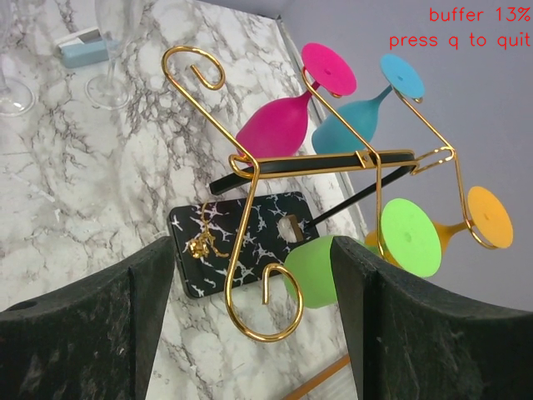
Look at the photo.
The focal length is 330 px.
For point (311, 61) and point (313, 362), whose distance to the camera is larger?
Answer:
Point (313, 362).
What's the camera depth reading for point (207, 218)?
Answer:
51.4 centimetres.
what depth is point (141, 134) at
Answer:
53.9 centimetres.
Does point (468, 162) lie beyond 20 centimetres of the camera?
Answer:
Yes.
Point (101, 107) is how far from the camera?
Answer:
52.5 centimetres.
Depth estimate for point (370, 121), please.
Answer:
48.2 centimetres.
